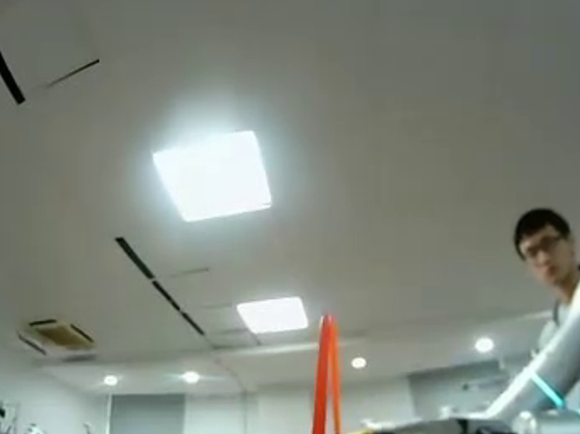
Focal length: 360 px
- Of pixel (394, 74) and pixel (126, 232), which sits deeper in the scene?
= pixel (126, 232)
- Where along the depth axis is pixel (419, 236), counting from the camera, in m? Just the number.
= 2.55
- In this image, which is closer: pixel (510, 199) or pixel (26, 327)?
= pixel (510, 199)
- distance from pixel (394, 74) to pixel (419, 236), in m? Just the number.
= 1.35
- What depth does the camera see pixel (348, 317) at, in m? Just the number.
= 3.47
- How far is pixel (510, 199) away from pixel (387, 238), in m? Just the number.
= 0.98
- How far does the camera sit from pixel (387, 238), in m? Just the number.
= 2.57
